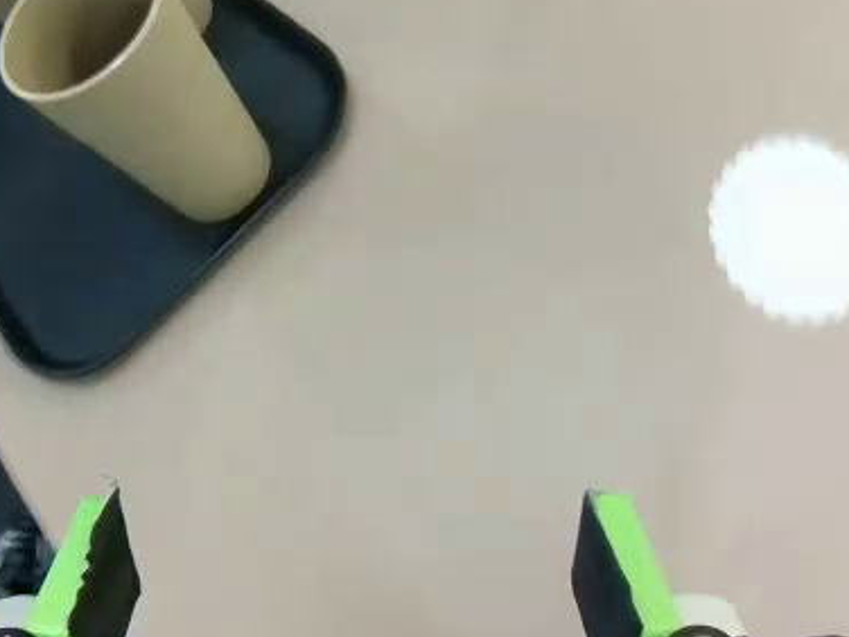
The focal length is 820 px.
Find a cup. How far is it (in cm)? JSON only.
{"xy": [107, 91], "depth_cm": 32.9}
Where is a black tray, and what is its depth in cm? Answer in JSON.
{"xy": [75, 260], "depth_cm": 48.9}
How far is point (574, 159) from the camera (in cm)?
42.0
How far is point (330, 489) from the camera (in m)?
0.401
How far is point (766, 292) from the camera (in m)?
0.368
